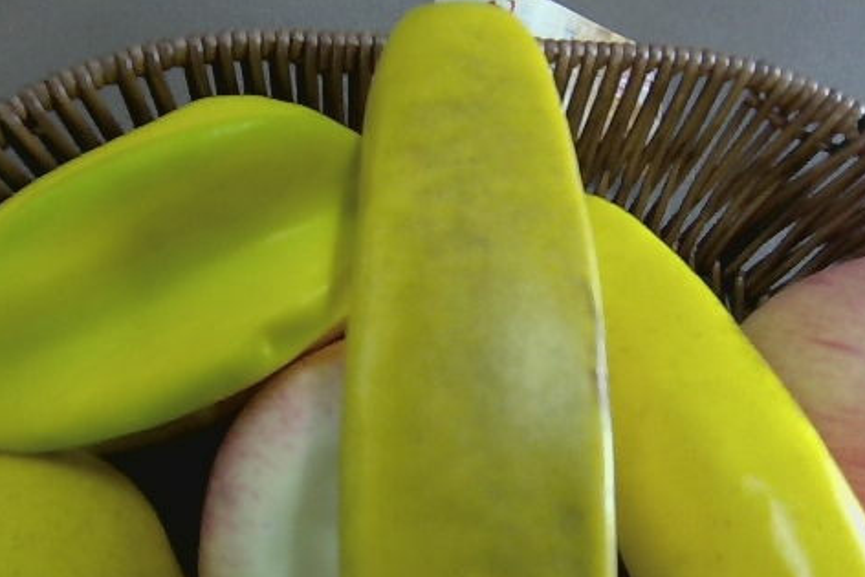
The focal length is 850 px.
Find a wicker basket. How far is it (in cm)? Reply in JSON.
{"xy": [755, 169], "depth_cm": 22.0}
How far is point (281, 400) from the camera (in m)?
0.157
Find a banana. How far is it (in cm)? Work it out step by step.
Location: (479, 510)
Endpoints: (346, 391), (606, 400)
Size in pixels = √((606 - 346)² + (400 - 391)²) = 260 px
True size ≈ 3.5 cm
Depth = focal length × true size / size in pixels = 850 × 3.5 / 260 = 11.4 cm
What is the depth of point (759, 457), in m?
0.142
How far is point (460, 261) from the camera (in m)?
0.116
